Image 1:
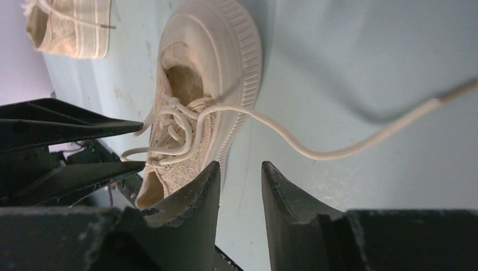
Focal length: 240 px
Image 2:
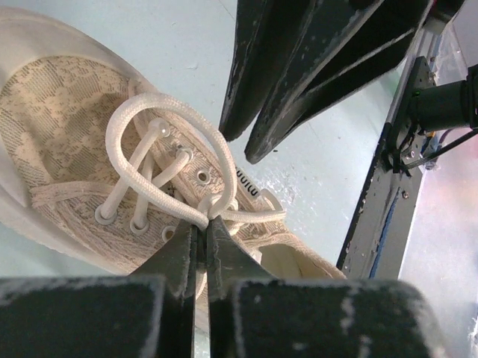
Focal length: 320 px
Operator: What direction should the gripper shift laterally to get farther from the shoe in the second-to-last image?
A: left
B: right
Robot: B: right
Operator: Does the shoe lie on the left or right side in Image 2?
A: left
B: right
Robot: A: left
